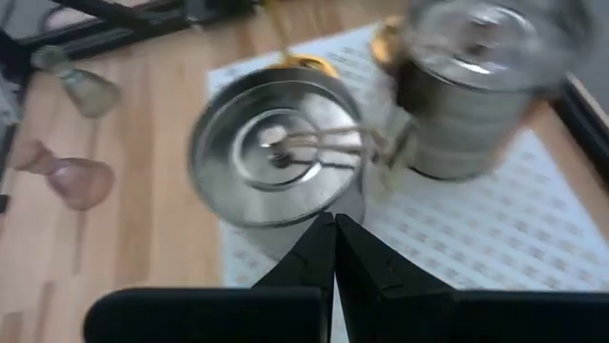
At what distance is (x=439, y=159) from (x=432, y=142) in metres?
0.017

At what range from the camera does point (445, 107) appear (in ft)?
0.441

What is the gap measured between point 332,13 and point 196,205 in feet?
1.142

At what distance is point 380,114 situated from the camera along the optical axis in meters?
0.220

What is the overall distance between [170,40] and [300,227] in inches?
20.01

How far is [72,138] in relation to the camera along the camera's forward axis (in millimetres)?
454

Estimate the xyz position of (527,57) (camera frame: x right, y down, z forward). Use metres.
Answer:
(0.083, -0.043, 0.114)

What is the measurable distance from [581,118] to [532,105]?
279mm

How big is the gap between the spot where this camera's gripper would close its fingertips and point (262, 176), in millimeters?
44

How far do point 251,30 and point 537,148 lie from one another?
1.416 feet

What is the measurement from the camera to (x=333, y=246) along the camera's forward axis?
78 mm

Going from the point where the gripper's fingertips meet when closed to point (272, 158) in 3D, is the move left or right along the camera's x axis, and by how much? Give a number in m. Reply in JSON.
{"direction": "left", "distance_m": 0.025}

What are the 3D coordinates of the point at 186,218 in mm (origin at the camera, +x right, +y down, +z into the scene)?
(-142, 55, 366)

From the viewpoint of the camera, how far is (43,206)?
40.9cm

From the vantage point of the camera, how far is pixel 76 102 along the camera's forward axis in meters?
0.451

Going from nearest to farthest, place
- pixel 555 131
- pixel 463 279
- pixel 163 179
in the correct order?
1. pixel 463 279
2. pixel 555 131
3. pixel 163 179

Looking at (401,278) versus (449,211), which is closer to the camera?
(401,278)

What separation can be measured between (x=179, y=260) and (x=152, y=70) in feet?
1.033

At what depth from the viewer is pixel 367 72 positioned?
0.240m

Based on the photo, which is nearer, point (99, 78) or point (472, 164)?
point (472, 164)

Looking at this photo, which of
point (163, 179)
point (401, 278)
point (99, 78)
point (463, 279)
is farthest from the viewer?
point (99, 78)

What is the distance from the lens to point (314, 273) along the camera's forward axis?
0.208 ft

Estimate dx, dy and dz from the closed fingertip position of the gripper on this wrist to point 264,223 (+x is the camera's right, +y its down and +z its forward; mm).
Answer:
(-28, 3, 19)

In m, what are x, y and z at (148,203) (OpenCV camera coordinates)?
(-0.195, 0.039, 0.384)

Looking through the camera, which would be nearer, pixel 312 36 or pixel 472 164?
pixel 472 164

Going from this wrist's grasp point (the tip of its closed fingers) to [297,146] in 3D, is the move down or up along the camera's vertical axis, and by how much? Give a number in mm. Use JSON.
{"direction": "up", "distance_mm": 30}

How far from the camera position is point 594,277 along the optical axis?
0.161m
